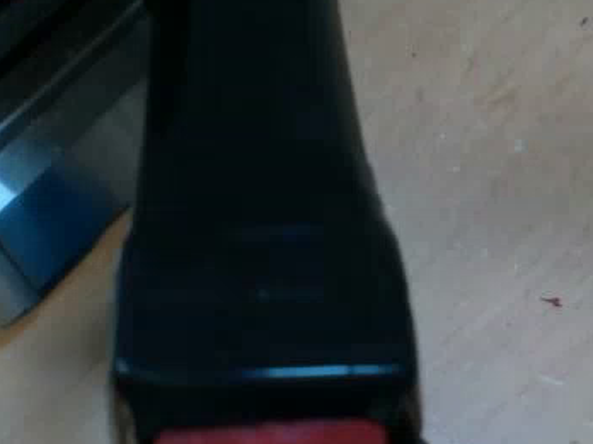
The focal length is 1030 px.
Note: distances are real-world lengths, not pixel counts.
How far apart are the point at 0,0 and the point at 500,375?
177mm

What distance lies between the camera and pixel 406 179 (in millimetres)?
331

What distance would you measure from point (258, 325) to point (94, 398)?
22.3 cm

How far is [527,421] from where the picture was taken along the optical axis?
0.298 meters

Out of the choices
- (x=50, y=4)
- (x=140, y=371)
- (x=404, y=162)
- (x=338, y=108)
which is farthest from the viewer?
(x=404, y=162)

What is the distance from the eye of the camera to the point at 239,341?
8.1 cm

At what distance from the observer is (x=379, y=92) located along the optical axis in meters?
0.345

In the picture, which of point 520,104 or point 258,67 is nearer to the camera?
point 258,67

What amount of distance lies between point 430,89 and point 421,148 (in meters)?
0.023

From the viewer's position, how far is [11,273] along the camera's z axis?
0.905ft

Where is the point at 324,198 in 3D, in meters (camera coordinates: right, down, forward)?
(0.003, -0.002, 0.093)

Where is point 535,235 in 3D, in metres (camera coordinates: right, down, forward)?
(0.073, 0.004, 0.324)

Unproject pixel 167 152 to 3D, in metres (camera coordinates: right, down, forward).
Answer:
(-0.012, -0.007, 0.096)

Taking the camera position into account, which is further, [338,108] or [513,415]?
[513,415]

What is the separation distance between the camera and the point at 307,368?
81 mm

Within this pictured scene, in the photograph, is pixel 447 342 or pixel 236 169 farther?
pixel 447 342

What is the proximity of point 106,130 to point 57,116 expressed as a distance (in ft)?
0.047

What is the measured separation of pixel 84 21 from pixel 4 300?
8.0 cm

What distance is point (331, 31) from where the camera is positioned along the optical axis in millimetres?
111

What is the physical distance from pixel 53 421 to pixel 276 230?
22.0 centimetres

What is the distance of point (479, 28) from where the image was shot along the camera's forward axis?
1.172ft

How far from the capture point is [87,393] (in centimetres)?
29.5

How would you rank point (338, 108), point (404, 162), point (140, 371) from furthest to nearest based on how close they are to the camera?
point (404, 162)
point (338, 108)
point (140, 371)
